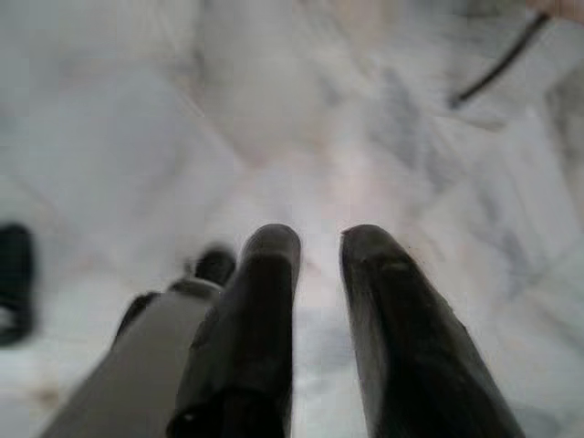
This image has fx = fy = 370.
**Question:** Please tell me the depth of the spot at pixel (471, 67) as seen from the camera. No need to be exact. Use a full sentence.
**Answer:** The estimated depth of the spot at pixel (471, 67) from the camera is 81cm.

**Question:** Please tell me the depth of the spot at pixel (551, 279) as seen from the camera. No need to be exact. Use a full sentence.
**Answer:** The estimated depth of the spot at pixel (551, 279) from the camera is 87cm.

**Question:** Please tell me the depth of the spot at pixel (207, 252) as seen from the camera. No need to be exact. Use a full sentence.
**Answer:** The estimated depth of the spot at pixel (207, 252) from the camera is 64cm.

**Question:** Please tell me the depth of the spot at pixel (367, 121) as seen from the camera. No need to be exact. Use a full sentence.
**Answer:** The estimated depth of the spot at pixel (367, 121) from the camera is 71cm.

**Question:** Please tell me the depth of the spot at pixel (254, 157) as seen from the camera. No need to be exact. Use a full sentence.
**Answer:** The estimated depth of the spot at pixel (254, 157) from the camera is 66cm.

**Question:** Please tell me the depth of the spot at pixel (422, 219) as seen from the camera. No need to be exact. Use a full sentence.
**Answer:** The estimated depth of the spot at pixel (422, 219) from the camera is 76cm.

